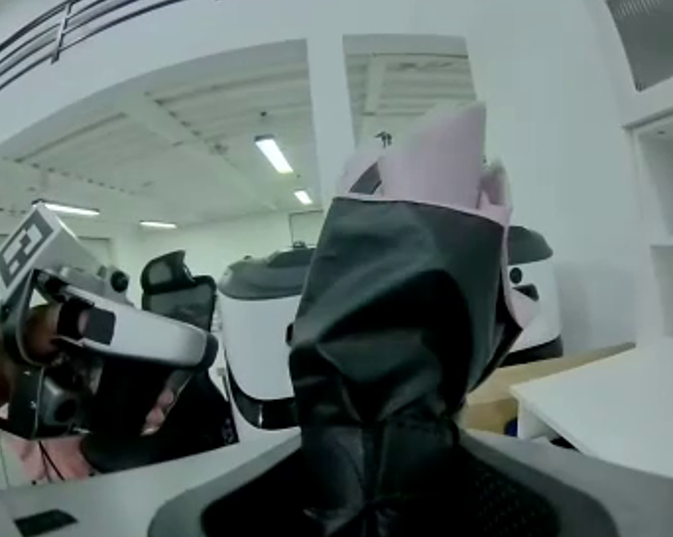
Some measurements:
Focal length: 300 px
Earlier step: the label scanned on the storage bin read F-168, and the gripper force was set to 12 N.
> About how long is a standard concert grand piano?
About 2.7 metres
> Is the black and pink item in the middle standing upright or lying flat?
It is standing upright.
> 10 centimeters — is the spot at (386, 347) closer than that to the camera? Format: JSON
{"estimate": true}
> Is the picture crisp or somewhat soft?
The picture is somewhat soft, with little fine detail.
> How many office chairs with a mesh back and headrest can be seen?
One such chair can be seen.
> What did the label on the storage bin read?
The label read F-168.
